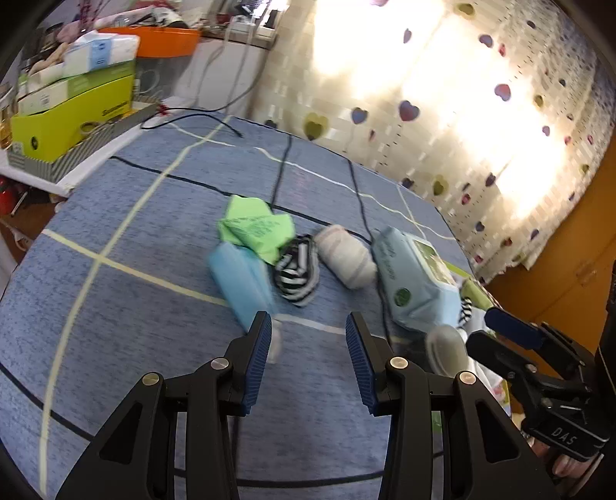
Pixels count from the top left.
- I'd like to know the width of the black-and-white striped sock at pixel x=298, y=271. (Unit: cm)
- 4.8 cm
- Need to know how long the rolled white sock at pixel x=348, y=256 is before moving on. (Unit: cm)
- 8.8 cm
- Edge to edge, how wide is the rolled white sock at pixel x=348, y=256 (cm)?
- 5.3 cm
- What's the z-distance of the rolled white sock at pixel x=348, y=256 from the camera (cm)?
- 26.9 cm
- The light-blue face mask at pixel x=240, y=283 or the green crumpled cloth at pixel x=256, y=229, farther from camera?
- The green crumpled cloth
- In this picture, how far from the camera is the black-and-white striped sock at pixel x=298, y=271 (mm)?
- 238 mm
